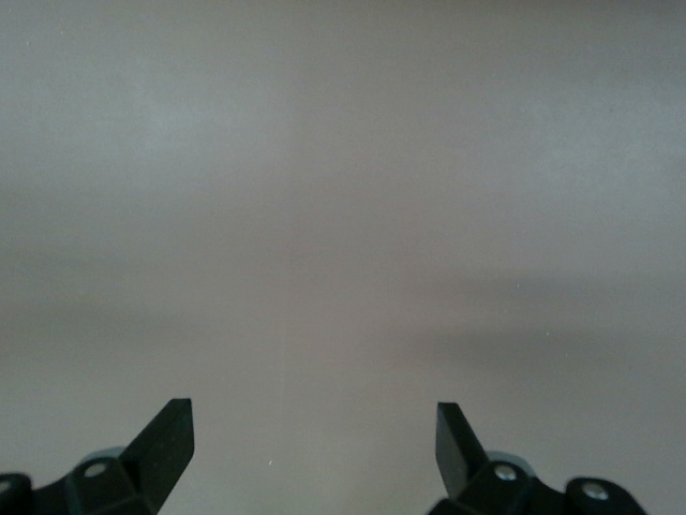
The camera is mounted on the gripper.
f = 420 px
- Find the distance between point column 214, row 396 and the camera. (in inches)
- 22.8 inches.
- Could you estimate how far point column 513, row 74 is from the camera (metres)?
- 0.497 metres.
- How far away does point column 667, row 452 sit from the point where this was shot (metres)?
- 0.575 metres.
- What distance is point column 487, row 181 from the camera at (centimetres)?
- 52.0 centimetres.
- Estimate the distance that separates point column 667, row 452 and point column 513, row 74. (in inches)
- 21.9 inches.
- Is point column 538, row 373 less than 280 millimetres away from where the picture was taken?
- Nope.
